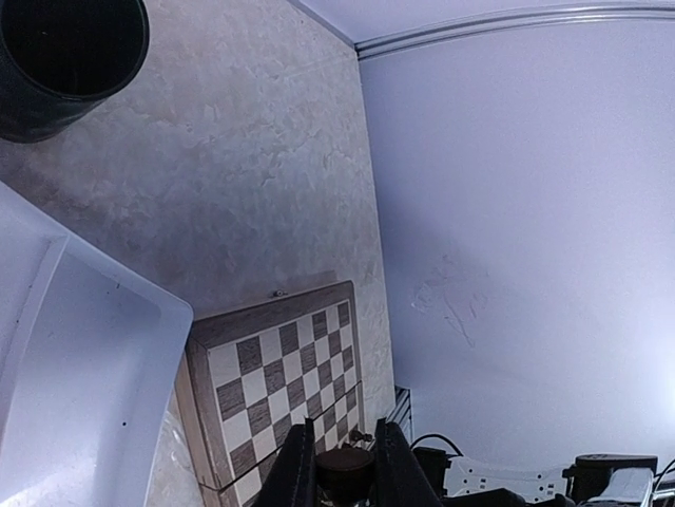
- Of the spot at pixel (274, 45) and the spot at pixel (168, 236), is the latter farther from the camera? (yes/no)
- No
- Where along the depth axis is the spot at pixel (128, 432), counting from the camera (centimeters)?
- I'd estimate 21.2 cm.
- Work out whether the spot at pixel (262, 482) or the spot at pixel (466, 419) is the more distant one.
- The spot at pixel (466, 419).
- The spot at pixel (413, 308) nearer to the lens than the spot at pixel (206, 387)? (yes/no)
- No
